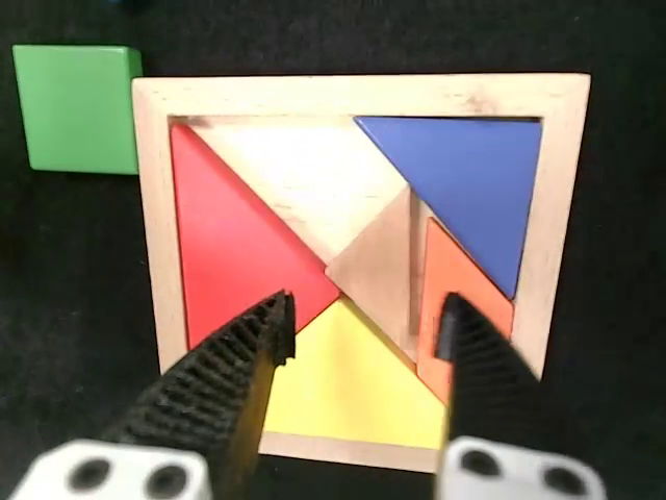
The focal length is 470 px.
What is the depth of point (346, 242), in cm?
13.7
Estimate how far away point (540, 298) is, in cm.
13.4
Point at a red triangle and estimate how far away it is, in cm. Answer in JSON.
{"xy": [241, 254], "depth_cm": 14.2}
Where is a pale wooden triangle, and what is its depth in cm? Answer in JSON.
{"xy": [370, 270], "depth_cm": 13.7}
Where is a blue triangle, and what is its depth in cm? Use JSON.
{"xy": [470, 169], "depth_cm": 12.6}
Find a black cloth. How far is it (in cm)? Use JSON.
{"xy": [77, 330], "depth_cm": 16.8}
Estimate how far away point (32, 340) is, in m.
0.173
